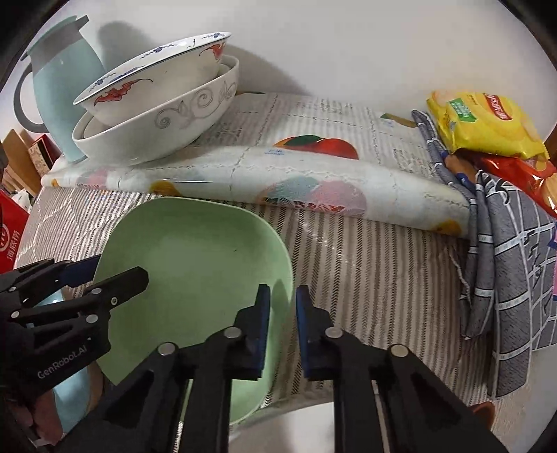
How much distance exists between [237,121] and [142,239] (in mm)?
164

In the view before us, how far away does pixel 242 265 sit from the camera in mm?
142

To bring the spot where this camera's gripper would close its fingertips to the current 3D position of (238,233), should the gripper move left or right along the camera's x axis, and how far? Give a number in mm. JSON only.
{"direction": "left", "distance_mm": 30}

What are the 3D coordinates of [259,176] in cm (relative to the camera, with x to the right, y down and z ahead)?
(-1.7, -4.4, 15.0)

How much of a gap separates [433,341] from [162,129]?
0.875ft

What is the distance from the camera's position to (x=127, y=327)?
0.121m

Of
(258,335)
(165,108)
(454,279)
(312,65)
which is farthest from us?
(312,65)

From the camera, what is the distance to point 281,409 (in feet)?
0.219

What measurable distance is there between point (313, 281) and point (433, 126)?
25.7 centimetres

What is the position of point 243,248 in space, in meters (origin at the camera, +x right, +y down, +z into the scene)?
(-0.027, 0.007, 0.142)

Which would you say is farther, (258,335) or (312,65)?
(312,65)

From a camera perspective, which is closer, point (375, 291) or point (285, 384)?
point (285, 384)

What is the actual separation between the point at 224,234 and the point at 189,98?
0.105 meters

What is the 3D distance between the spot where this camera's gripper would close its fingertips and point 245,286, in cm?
2.9

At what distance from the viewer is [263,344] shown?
0.074 metres

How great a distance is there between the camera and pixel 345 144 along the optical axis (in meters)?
0.201

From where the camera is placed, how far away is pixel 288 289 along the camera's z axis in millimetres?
113

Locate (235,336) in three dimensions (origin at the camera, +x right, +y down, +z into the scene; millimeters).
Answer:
(-18, 37, 74)

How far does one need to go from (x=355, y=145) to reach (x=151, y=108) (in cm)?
19.7

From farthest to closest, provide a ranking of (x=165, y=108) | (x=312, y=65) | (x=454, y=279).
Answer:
1. (x=312, y=65)
2. (x=454, y=279)
3. (x=165, y=108)

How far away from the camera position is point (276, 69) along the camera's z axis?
221 millimetres

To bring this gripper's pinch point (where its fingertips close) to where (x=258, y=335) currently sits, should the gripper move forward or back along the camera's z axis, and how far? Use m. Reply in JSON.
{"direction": "back", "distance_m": 0.052}

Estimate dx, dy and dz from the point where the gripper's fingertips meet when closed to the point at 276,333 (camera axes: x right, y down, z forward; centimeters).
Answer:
(-0.5, 1.7, -1.7)

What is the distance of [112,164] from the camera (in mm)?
147

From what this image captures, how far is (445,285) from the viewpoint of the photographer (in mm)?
143

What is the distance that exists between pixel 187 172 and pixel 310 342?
150mm

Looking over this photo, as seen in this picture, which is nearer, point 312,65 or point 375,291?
point 375,291
